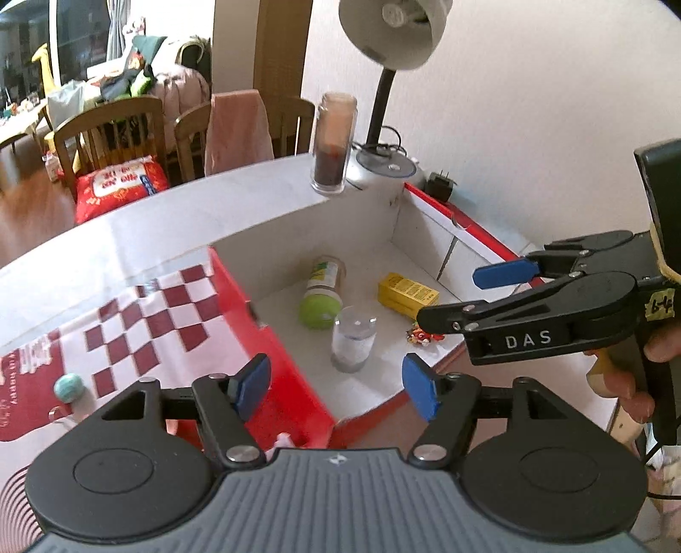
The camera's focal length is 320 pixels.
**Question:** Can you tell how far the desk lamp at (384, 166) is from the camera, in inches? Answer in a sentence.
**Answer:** The desk lamp at (384, 166) lies at roughly 23.7 in from the camera.

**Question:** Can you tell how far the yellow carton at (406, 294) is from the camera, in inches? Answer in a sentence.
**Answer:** The yellow carton at (406, 294) lies at roughly 14.2 in from the camera.

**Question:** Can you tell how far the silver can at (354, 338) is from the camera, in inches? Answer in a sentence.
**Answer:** The silver can at (354, 338) lies at roughly 11.0 in from the camera.

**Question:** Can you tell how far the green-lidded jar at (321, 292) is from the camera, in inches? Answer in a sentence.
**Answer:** The green-lidded jar at (321, 292) lies at roughly 13.4 in from the camera.

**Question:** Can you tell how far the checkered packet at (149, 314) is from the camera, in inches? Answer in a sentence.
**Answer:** The checkered packet at (149, 314) lies at roughly 12.9 in from the camera.

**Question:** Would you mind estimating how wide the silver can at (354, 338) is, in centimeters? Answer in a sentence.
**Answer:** The estimated width of the silver can at (354, 338) is 3.9 cm.

